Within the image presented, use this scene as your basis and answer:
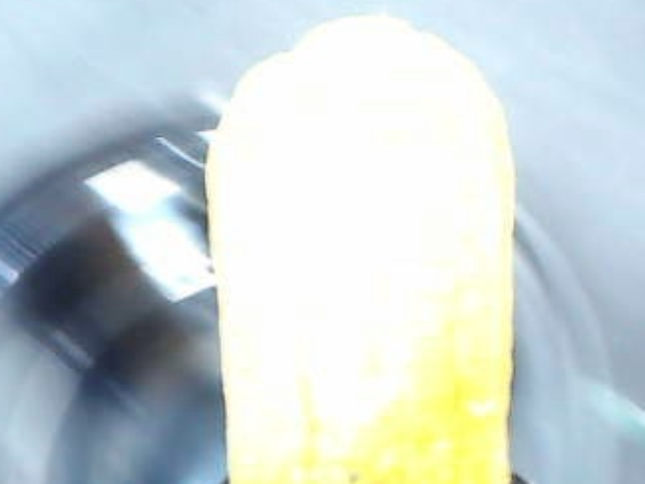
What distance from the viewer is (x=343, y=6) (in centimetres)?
53.6

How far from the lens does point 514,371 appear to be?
16.59 inches

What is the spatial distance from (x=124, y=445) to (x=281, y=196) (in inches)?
11.79

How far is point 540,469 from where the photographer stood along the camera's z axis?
1.310 feet

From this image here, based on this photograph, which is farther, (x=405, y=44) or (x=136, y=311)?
(x=136, y=311)

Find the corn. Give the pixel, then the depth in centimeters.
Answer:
[363,323], 10.0 centimeters

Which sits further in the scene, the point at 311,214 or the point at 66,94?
the point at 66,94

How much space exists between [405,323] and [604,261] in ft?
1.215

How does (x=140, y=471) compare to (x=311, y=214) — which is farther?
(x=140, y=471)

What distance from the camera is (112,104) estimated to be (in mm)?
510

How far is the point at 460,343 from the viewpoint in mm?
101

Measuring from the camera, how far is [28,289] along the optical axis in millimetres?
360

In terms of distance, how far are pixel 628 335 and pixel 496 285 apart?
13.68 inches

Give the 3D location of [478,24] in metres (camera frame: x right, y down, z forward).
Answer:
(0.090, -0.124, 0.523)

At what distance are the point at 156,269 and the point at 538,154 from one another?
21.9 centimetres

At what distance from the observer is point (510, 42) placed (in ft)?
1.693

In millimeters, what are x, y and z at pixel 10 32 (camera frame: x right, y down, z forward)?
(-177, -118, 538)

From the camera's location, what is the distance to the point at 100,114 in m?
0.508
